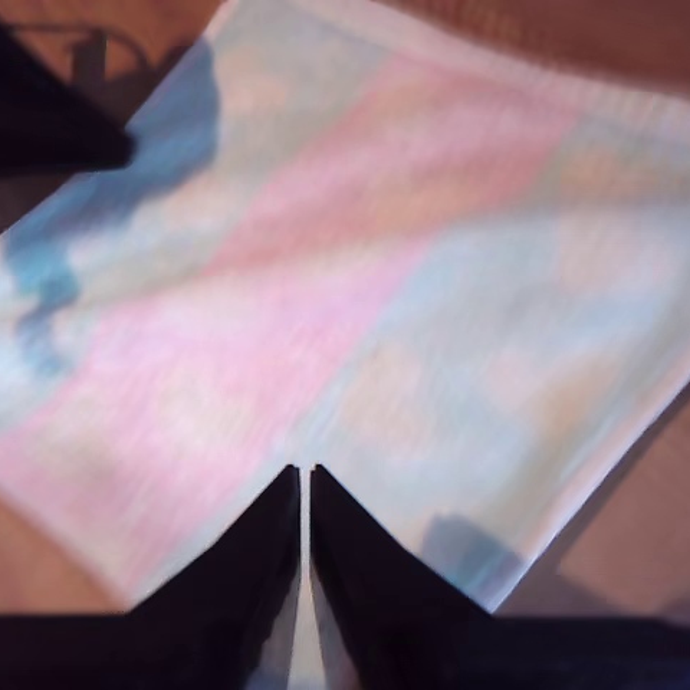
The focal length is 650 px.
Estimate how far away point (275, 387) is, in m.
0.221
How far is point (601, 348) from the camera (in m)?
0.196
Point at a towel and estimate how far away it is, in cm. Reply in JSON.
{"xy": [370, 286], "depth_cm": 22.5}
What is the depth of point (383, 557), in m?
0.092
